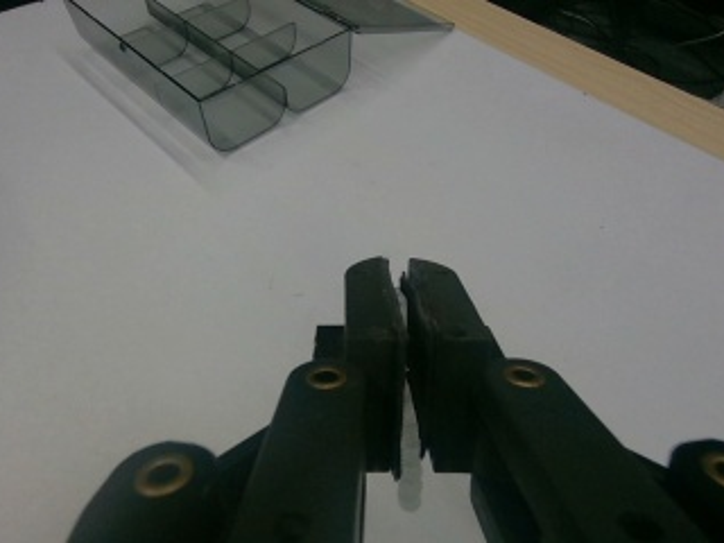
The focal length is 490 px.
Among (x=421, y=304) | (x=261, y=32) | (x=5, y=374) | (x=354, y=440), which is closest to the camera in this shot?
(x=354, y=440)

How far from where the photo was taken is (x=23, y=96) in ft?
1.14

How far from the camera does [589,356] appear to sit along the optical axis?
23.7cm

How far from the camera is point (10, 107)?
13.39 inches

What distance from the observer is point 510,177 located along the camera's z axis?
0.31m

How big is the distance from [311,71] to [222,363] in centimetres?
20.0

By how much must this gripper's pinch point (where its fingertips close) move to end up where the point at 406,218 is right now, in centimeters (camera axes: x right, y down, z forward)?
(1.9, -3.7, 17.4)

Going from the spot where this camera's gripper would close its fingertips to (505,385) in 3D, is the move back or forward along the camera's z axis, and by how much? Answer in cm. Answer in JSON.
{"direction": "back", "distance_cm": 4.3}

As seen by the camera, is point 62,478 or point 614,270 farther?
point 614,270

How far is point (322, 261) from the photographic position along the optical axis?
267 mm

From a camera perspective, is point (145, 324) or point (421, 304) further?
point (145, 324)

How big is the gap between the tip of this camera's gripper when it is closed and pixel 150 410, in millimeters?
154

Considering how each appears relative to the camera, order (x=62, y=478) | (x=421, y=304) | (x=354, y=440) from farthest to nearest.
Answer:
1. (x=62, y=478)
2. (x=421, y=304)
3. (x=354, y=440)

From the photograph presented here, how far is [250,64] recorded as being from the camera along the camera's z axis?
353 mm

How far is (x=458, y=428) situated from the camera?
7.9cm

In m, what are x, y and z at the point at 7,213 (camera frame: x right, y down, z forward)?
(-0.207, -0.034, 0.282)

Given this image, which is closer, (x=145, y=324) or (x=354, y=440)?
(x=354, y=440)

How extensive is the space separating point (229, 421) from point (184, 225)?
122mm

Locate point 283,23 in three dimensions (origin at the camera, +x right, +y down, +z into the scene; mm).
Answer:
(-60, -192, 378)

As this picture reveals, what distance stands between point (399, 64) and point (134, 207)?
0.23 meters

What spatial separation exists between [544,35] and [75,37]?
1.281 feet

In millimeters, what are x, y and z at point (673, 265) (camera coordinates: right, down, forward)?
(170, -3, 270)

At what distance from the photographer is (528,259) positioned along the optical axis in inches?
10.64

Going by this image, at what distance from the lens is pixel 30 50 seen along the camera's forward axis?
15.03 inches

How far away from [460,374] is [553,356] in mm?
178

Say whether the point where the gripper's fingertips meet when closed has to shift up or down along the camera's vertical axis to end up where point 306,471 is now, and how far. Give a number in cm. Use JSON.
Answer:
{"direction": "down", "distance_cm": 1.6}

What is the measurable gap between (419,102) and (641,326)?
0.679 feet
